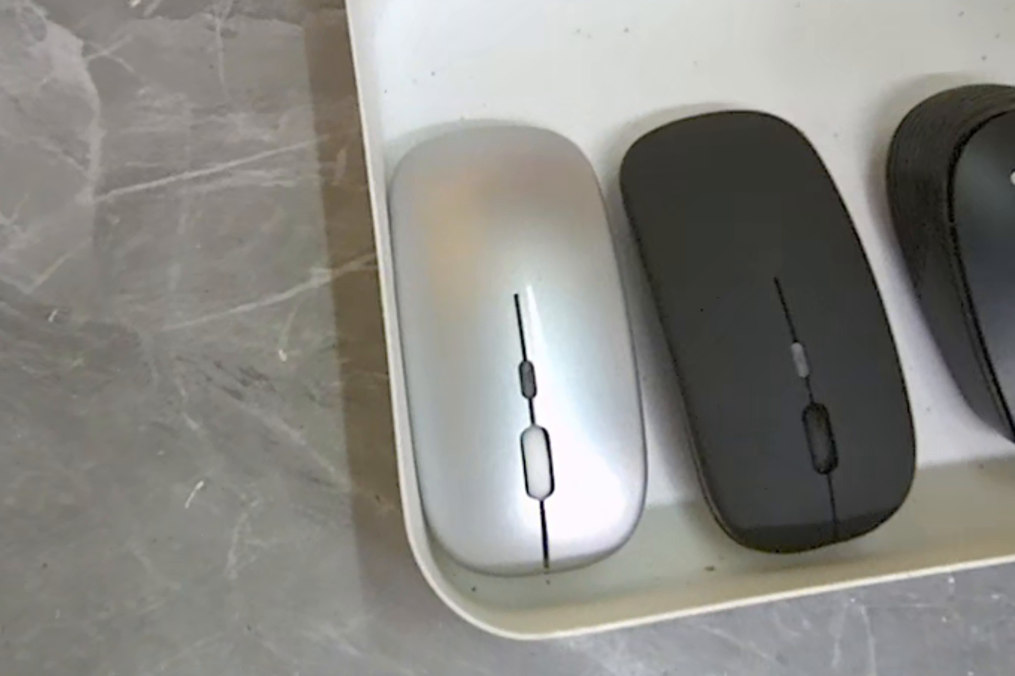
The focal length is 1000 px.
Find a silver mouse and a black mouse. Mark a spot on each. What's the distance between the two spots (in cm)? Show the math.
Silver mouse: pixel (512, 293), depth ≈ 24.5 cm
Black mouse: pixel (761, 281), depth ≈ 25.3 cm
Difference across the image ≈ 6.3 cm
Depth difference = 25.3 − 24.5 = 0.8 cm
Distance = √(difference across the image² + depth difference²) = √(6.3² + 0.8²) = 6.4 cm
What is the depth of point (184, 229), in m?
0.27
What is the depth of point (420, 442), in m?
0.24
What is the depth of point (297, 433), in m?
0.26
